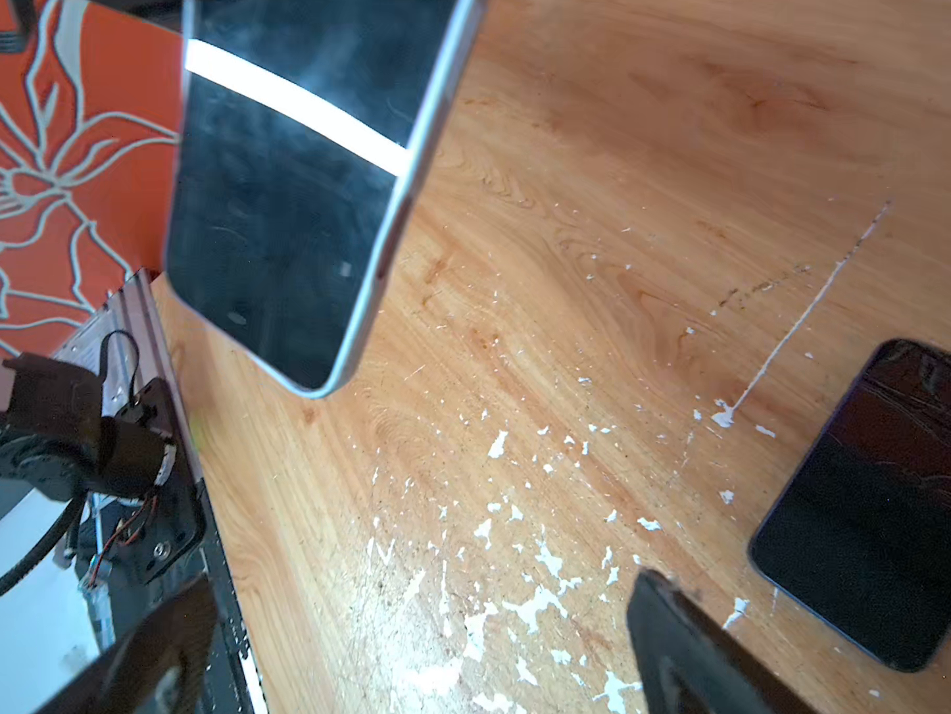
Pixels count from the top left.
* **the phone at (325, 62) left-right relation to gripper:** left
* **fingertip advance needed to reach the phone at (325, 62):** 5.9 cm
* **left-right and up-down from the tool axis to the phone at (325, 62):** 2.1 cm left and 9.6 cm up
